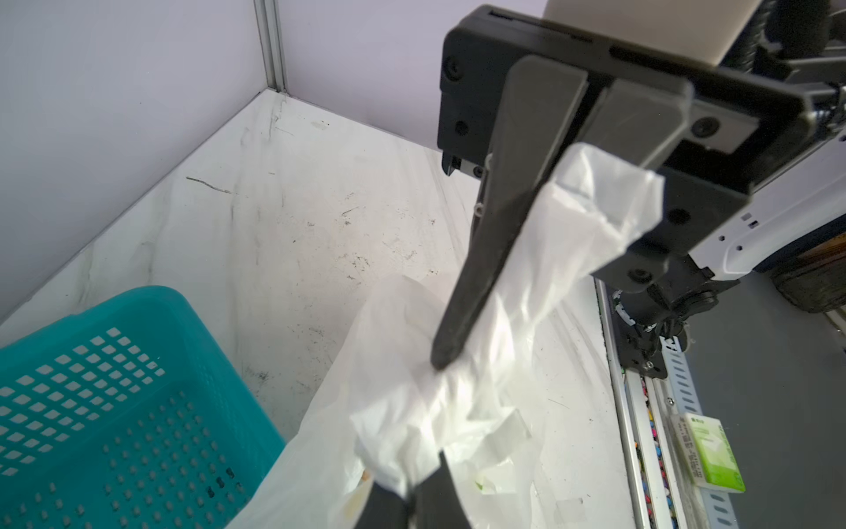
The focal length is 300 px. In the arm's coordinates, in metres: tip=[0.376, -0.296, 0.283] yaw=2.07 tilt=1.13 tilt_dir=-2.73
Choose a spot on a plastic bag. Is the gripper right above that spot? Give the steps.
Plastic bag: pixel (389, 412)
Going straight down, the gripper lands at: (364, 484)
Gap right in the image ≈ -0.010 m (measured in the arm's xy plane; from this camera angle, the point appears right of the landing spot)
Gap up in the image ≈ 0.000 m
Image right, in the arm's axes = (cos(yaw), sin(yaw)) = (cos(2.07), sin(2.07)) = (-0.479, 0.878)
Image up, in the arm's axes = (-sin(yaw), cos(yaw)) = (-0.878, -0.479)
Move = gap right * image right + gap up * image up = -0.010 * (-0.479, 0.878) + 0.000 * (-0.878, -0.479) = (0.005, -0.009) m
Goal = tip + move = (0.376, -0.296) + (0.005, -0.009) = (0.381, -0.305) m
Distance to move = sqrt(0.005^2 + (-0.009)^2) = 0.010 m
Lined up (within 0.02 m)? 0.010 < 0.02, so yes
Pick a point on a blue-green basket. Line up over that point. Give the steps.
Blue-green basket: pixel (139, 437)
Going straight down, the gripper lands at: (364, 484)
Gap right in the image ≈ -0.213 m
Gap up in the image ≈ 0.032 m
Image right, in the arm's axes = (cos(yaw), sin(yaw)) = (cos(2.07), sin(2.07)) = (-0.479, 0.878)
Image up, in the arm's axes = (-sin(yaw), cos(yaw)) = (-0.878, -0.479)
Move = gap right * image right + gap up * image up = -0.213 * (-0.479, 0.878) + 0.032 * (-0.878, -0.479) = (0.074, -0.202) m
Goal = tip + move = (0.376, -0.296) + (0.074, -0.202) = (0.450, -0.498) m
Distance to move = sqrt(0.074^2 + (-0.202)^2) = 0.215 m
Lined up already (within 0.02 m)? 0.215 >= 0.02, so no
